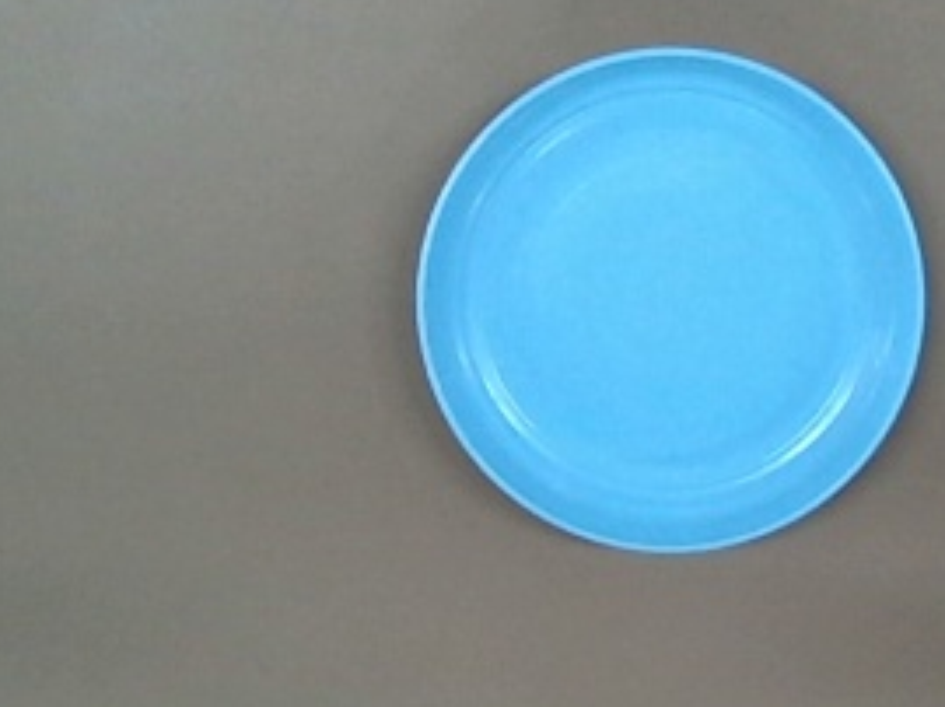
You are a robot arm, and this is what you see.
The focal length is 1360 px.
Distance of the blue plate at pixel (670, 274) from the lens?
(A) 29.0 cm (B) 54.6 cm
(B)
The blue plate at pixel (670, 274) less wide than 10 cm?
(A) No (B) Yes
(A)
